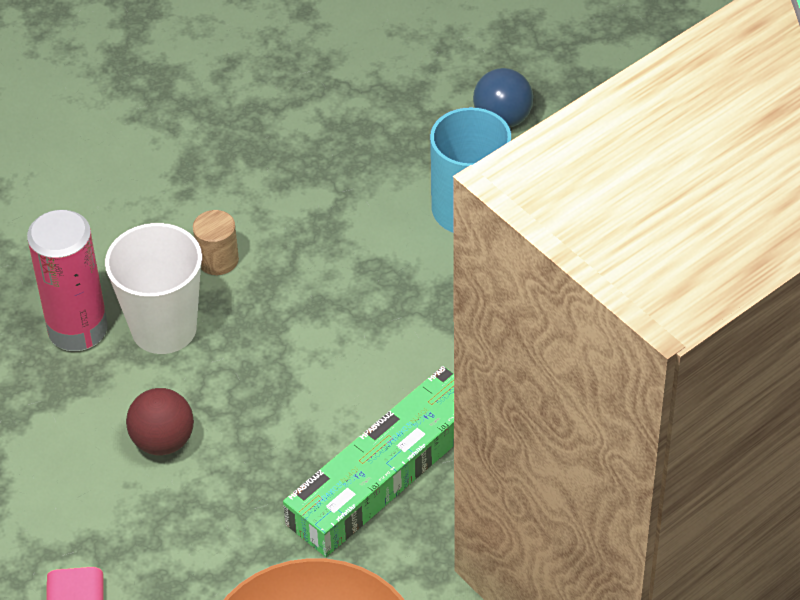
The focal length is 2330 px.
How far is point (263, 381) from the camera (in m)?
2.021
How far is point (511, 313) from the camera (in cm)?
156.8
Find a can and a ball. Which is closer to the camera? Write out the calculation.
Can: at (68, 279), depth ≈ 196.9 cm
Ball: at (504, 95), depth ≈ 216.8 cm
Compare the depths: 196.9 < 216.8
Closer to the camera: can
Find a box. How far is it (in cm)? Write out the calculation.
Pixel: (375, 466)
Opposite edges: (359, 437), (403, 488)
Span in the image = √((403 - 359)² + (488 - 437)²) = 67 px
Physical span ≈ 5.6 cm
Depth = focal length × physical span / span in the image = 2330 × 5.6 / 67 = 194.7 cm
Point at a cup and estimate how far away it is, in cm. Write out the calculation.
Pixel: (156, 272)
Opposite edges: (140, 226), (186, 344)
Span in the image = √((186 - 140)² + (344 - 226)²) = 127 px
Physical span ≈ 11.2 cm
Depth = focal length × physical span / span in the image = 2330 × 11.2 / 127 = 205.5 cm
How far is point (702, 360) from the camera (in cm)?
145.7
